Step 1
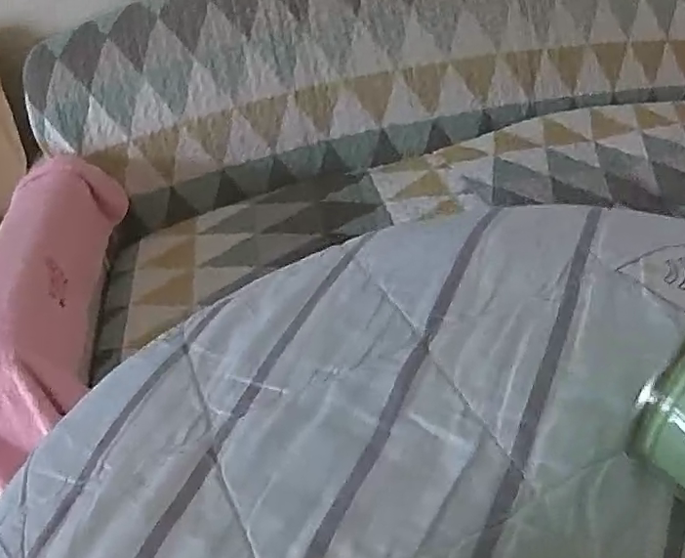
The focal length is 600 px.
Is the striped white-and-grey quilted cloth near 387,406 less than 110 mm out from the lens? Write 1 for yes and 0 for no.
0
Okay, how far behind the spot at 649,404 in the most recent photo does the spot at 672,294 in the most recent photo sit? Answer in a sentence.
The depth gap between the spot at 649,404 in the most recent photo and the farther spot at 672,294 in the most recent photo is 94 mm.
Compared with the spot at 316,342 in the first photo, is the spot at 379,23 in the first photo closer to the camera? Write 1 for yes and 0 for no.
0
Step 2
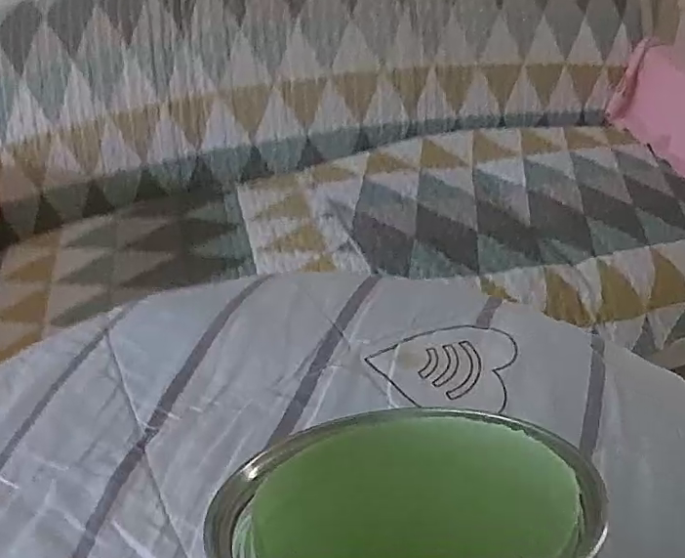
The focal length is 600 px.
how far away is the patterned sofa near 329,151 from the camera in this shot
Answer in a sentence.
The camera is separated from the patterned sofa near 329,151 by 1173 mm.
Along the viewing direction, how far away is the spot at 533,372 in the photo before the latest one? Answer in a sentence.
Looking through the camera, the spot at 533,372 in the photo before the latest one is about 249 mm away.
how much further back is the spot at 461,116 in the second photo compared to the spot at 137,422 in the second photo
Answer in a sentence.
From the viewpoint, the spot at 461,116 in the second photo is farther than the spot at 137,422 in the second photo by approximately 955 mm.
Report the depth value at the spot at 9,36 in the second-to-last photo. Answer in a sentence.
The spot at 9,36 in the second-to-last photo sits 1095 mm from the camera.
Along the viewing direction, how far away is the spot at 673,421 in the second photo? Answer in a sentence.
In camera coordinates, the spot at 673,421 in the second photo has a depth of 241 mm.
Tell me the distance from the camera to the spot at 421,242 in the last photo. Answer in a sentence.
In camera coordinates, the spot at 421,242 in the last photo has a depth of 918 mm.
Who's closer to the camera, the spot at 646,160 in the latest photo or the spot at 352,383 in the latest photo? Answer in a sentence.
Between the spot at 646,160 in the latest photo and the spot at 352,383 in the latest photo, the one that comes first in depth is the spot at 352,383 in the latest photo.
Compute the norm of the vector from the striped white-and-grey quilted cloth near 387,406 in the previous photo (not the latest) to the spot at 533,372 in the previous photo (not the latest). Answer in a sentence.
The distance separating the striped white-and-grey quilted cloth near 387,406 in the previous photo (not the latest) and the spot at 533,372 in the previous photo (not the latest) is roughly 65 mm.
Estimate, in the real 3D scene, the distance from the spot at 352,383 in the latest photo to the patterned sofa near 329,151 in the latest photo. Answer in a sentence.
The straight-line distance between the spot at 352,383 in the latest photo and the patterned sofa near 329,151 in the latest photo is 952 mm.
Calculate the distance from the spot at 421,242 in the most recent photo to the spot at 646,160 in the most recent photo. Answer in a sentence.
The vector from the spot at 421,242 in the most recent photo to the spot at 646,160 in the most recent photo has a length of 592 mm.
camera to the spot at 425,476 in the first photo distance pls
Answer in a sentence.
The distance between the lens and the spot at 425,476 in the first photo is 221 mm.
